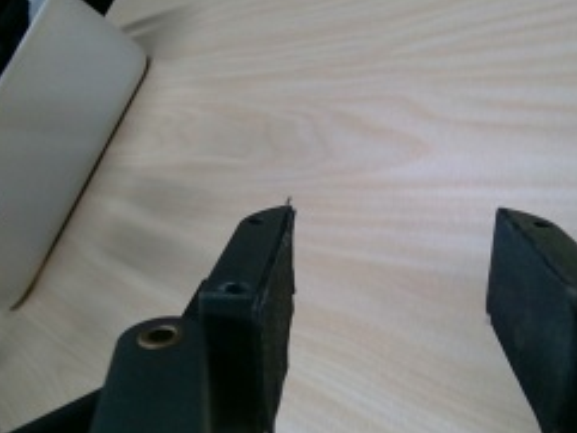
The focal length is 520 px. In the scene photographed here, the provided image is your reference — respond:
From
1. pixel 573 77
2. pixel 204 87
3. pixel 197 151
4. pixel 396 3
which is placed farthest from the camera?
pixel 204 87

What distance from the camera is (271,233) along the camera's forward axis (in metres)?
0.090

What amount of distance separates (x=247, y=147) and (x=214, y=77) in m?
0.099

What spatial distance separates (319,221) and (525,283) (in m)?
0.159

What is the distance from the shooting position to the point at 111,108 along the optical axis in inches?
18.39

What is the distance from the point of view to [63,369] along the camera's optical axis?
35.5cm

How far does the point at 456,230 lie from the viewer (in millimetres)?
183

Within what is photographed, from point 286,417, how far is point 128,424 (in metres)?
0.160

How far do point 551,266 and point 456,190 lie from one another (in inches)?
4.80

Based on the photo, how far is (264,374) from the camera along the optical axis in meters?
0.074

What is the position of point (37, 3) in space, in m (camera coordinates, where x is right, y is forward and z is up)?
(-0.211, 0.458, 0.181)

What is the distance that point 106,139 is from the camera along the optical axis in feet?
1.542

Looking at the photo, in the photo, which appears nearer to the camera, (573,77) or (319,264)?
(573,77)

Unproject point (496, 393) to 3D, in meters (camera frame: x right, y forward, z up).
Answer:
(0.062, 0.150, -0.053)

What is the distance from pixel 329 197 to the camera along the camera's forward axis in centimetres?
24.0

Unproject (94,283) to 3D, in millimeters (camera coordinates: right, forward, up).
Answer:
(-134, 379, -47)

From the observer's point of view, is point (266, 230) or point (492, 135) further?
point (492, 135)

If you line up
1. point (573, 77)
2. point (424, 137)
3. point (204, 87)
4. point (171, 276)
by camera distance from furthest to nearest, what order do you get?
point (204, 87) → point (171, 276) → point (424, 137) → point (573, 77)

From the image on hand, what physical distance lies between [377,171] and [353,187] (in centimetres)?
1.4

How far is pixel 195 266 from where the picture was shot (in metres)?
0.296

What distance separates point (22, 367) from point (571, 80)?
40.5cm

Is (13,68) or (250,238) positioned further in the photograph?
(13,68)

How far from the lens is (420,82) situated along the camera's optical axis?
0.748 feet
